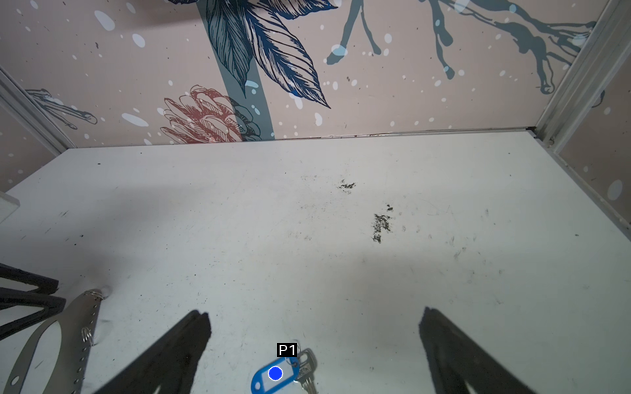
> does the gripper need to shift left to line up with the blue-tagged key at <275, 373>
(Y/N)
Y.
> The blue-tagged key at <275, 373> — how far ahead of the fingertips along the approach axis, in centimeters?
Approximately 5.9 centimetres.
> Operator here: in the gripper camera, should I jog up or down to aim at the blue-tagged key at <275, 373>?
Down.
